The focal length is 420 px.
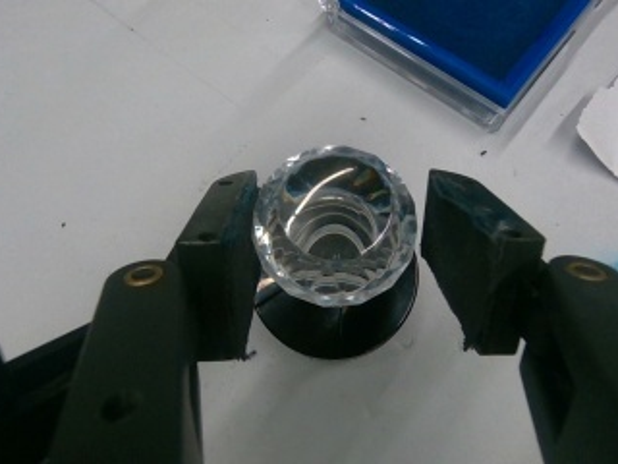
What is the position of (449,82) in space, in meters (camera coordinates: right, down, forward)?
(0.054, -0.057, 0.159)

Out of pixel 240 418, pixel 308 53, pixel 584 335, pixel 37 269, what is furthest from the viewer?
pixel 308 53

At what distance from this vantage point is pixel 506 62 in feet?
0.516

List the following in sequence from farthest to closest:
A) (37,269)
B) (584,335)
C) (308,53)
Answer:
(308,53) → (37,269) → (584,335)

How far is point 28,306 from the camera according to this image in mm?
156

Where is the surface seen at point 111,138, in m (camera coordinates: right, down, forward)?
(-0.082, -0.039, 0.176)

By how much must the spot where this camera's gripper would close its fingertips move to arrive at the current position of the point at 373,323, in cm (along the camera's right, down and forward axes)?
(1.4, 3.5, 3.2)

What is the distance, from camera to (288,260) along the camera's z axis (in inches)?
3.73

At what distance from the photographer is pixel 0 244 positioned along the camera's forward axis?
0.538 feet

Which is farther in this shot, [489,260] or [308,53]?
[308,53]

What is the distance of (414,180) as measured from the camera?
160mm

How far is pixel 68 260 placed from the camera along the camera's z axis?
0.160 metres

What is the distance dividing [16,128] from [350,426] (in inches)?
7.09

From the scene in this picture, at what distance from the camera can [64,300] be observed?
15.5 cm

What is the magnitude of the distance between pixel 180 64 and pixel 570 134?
0.542ft

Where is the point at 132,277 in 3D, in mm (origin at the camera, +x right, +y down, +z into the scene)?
(-32, 8, 76)

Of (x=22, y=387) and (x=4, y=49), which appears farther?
(x=4, y=49)

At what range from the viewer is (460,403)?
0.135m

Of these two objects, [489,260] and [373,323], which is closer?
[489,260]

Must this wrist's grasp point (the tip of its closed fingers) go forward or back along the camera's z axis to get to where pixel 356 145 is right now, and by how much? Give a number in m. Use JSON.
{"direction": "forward", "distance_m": 0.059}

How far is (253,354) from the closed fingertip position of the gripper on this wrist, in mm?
65

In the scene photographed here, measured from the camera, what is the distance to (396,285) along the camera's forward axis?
14.3 centimetres

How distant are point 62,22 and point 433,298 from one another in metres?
0.206

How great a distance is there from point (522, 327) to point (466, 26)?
0.133 metres

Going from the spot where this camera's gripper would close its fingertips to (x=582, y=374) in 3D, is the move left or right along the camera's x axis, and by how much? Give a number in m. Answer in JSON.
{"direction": "right", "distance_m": 0.031}

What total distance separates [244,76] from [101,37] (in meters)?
0.071

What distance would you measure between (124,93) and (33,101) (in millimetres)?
40
